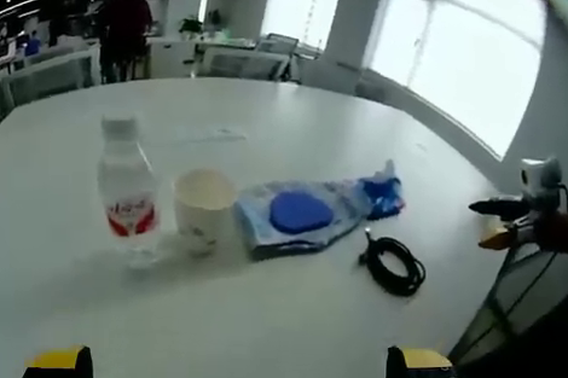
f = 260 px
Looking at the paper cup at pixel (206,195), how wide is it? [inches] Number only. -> 2.4
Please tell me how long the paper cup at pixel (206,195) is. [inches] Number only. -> 4.0
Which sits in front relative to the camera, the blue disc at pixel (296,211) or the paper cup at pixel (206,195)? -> paper cup
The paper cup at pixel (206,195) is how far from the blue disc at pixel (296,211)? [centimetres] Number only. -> 14.1
